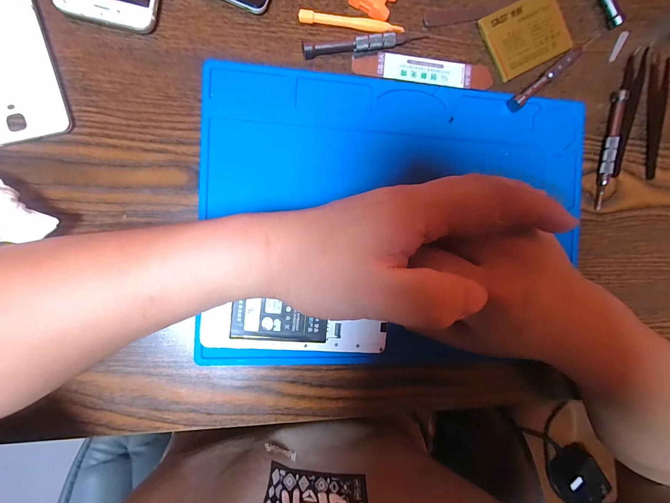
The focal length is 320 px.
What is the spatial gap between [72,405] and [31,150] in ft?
0.607

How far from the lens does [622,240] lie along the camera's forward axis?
0.962 ft

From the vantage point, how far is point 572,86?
284mm

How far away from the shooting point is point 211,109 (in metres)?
0.239

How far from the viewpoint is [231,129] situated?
0.796 ft

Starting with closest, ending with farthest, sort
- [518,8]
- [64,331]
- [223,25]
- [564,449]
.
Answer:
[64,331] < [223,25] < [518,8] < [564,449]

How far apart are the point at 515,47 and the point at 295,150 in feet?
0.678

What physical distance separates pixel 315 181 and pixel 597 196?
0.833 ft

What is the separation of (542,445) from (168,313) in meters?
0.751

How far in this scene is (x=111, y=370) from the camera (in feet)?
0.778

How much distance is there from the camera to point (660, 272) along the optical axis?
30.0 centimetres

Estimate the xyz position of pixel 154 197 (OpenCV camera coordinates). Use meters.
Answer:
(-0.135, -0.040, 0.238)

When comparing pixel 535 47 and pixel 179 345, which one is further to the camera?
pixel 535 47

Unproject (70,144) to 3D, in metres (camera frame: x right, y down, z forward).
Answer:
(-0.190, -0.077, 0.229)

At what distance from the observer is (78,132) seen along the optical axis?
0.752 ft

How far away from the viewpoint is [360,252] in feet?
0.480

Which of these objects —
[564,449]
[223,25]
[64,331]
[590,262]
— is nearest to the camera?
[64,331]

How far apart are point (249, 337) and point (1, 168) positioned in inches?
8.20

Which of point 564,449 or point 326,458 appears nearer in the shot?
point 326,458

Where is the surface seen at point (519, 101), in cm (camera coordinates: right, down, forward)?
(15.3, -12.5, 26.6)

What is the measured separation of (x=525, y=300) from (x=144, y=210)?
0.256 m

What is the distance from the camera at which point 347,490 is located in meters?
0.280

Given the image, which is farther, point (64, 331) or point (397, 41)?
point (397, 41)
